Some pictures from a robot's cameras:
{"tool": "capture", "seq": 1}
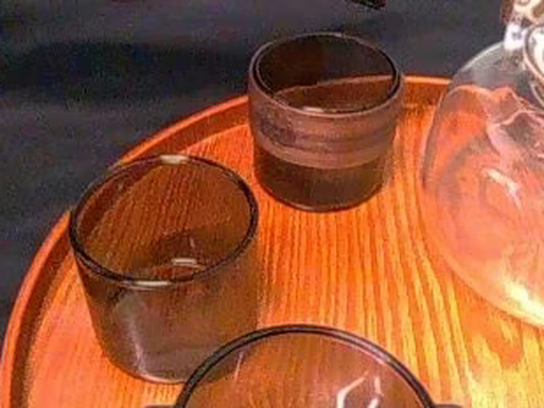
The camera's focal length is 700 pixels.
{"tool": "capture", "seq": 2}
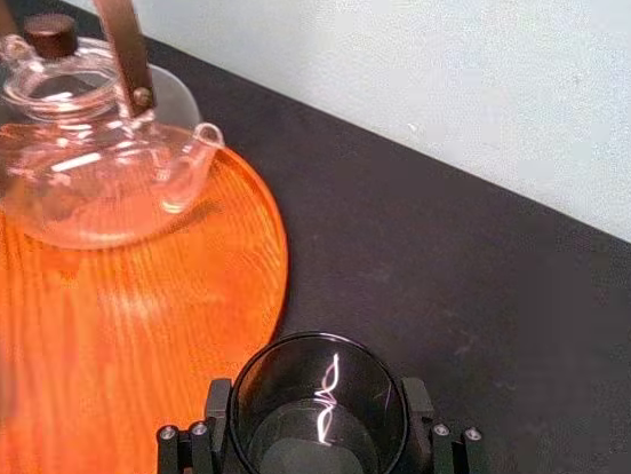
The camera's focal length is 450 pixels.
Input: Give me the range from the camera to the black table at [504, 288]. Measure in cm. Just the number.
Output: 28.5
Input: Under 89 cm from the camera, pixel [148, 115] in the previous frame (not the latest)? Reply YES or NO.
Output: YES.
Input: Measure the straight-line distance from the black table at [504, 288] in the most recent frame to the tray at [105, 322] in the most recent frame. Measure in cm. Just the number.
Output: 24.3
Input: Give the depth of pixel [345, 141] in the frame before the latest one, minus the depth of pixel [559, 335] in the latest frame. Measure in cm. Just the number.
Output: 4.4
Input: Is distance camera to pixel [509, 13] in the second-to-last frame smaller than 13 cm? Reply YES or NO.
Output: NO.
